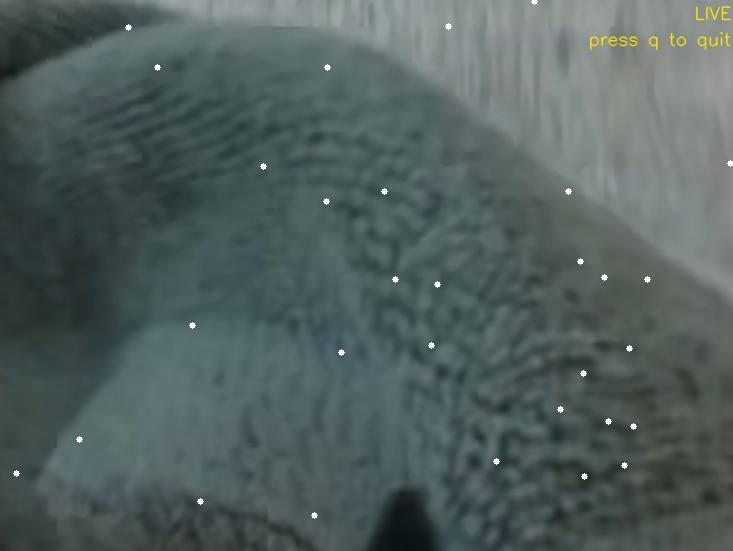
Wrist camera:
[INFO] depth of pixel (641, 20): 25.2 centimeters
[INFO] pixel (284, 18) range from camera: 29.1 centimeters
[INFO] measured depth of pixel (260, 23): 29.4 centimeters
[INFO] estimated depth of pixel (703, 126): 24.7 centimeters
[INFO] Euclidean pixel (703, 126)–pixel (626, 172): 1.7 centimeters
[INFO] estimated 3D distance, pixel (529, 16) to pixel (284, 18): 5.7 centimeters
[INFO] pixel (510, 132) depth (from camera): 26.6 centimeters
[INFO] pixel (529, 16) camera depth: 26.3 centimeters
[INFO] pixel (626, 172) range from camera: 25.4 centimeters
